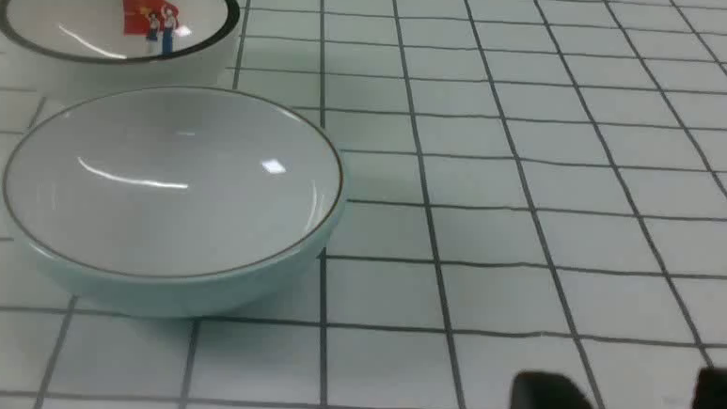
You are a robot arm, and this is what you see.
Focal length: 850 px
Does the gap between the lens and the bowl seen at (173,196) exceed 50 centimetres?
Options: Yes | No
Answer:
No
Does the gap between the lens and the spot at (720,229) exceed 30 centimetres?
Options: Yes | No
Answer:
Yes
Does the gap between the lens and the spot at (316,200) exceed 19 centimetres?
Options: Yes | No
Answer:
Yes
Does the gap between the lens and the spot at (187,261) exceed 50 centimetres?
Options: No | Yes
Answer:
No
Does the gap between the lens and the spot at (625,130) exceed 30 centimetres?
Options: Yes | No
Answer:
Yes
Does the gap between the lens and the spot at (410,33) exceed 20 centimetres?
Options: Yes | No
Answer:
Yes
